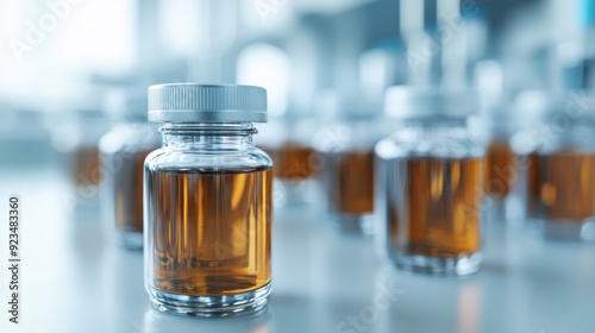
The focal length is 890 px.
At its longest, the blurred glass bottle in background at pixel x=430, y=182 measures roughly 6.3 cm.
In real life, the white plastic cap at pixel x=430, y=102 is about 3.2 cm long.
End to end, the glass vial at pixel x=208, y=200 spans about 6.6 cm.
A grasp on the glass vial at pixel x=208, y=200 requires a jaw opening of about 3.6 cm.
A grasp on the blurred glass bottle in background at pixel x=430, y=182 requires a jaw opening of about 3.6 cm.
